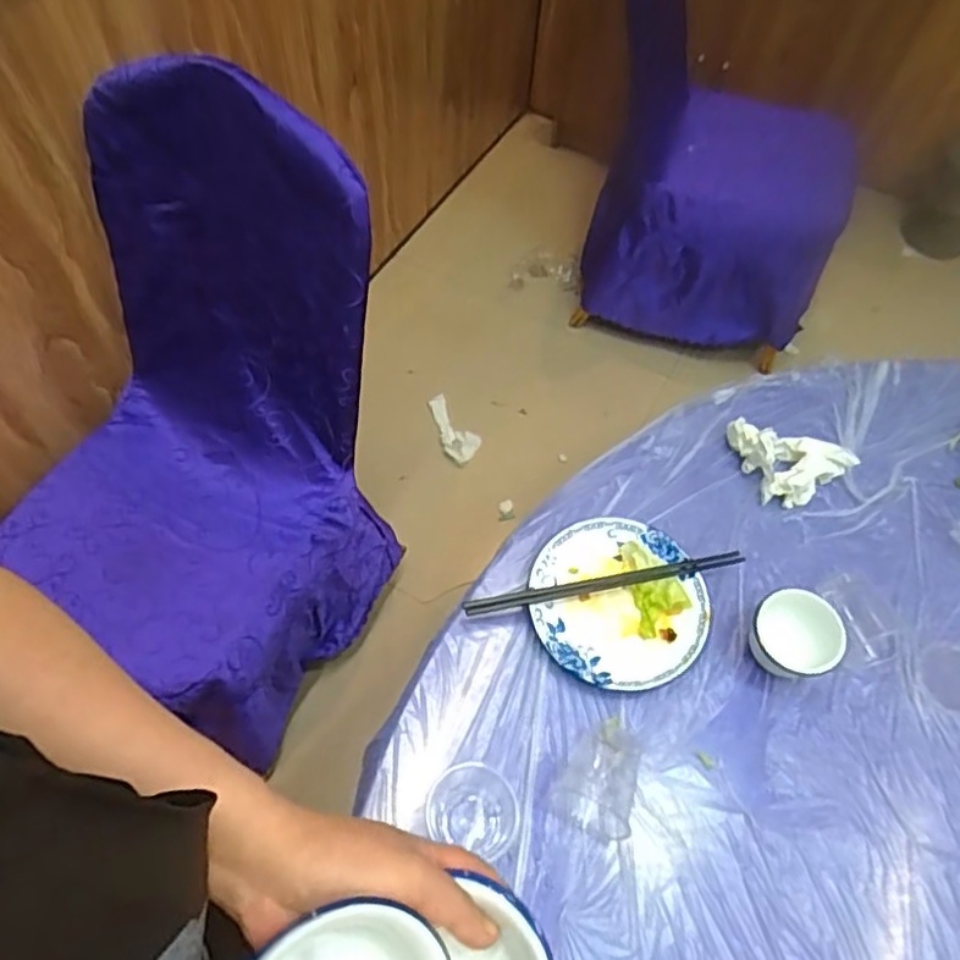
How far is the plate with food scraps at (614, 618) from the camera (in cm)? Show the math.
Edges: (528, 607), (711, 606)
True size ~ 16.5 cm
Size in pixels = sqrt((711 - 528)**2 + (607 - 606)**2) = 183 px
Focal length ~ 730 px
Depth = focal length * true size / size in pixels = 730 * 16.5 / 183 = 65.8 cm
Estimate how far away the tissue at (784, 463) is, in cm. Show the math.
Edges: (726, 426), (859, 463)
True size ~ 13.9 cm
Size in pixels = sqrt((859 - 726)**2 + (463 - 426)**2) = 138 px
Depth = focal length * true size / size in pixels = 730 * 13.9 / 138 = 73.5 cm
